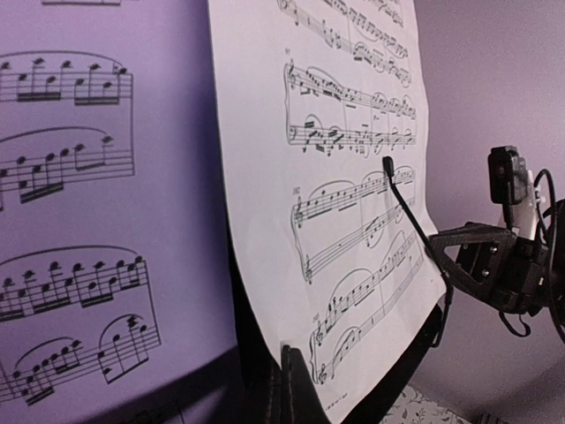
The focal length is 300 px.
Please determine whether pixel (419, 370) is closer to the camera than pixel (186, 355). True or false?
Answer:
False
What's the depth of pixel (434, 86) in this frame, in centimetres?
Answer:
54.2
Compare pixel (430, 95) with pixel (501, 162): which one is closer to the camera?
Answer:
pixel (501, 162)
